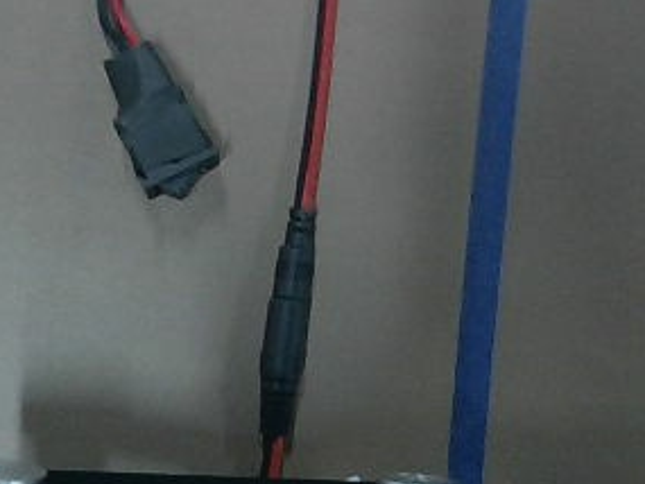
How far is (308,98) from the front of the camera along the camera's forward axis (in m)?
0.284

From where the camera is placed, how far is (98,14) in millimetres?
278

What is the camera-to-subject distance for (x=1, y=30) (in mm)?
275

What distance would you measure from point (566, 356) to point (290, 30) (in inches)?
4.52

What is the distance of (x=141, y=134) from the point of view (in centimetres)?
26.6

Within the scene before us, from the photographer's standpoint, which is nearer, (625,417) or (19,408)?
(19,408)

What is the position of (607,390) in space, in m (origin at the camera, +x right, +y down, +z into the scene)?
(0.078, 0.041, 0.292)

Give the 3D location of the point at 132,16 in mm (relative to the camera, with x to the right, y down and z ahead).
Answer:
(-50, -59, 280)

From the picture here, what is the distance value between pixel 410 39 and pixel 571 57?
0.143ft

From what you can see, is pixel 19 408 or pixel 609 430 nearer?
pixel 19 408

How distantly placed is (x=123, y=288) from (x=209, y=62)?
0.209 feet

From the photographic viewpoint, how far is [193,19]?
0.923 feet

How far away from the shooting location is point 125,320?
27.6 centimetres

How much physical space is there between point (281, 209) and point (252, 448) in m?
0.065

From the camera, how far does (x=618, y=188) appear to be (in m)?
0.295

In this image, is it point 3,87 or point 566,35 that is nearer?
point 3,87

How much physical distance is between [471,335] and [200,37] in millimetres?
107

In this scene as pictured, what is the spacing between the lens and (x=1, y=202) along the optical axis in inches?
10.74

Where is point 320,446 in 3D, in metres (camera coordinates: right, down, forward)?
(0.000, 0.055, 0.280)

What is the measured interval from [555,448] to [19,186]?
6.34 inches

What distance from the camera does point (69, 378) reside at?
0.273 m
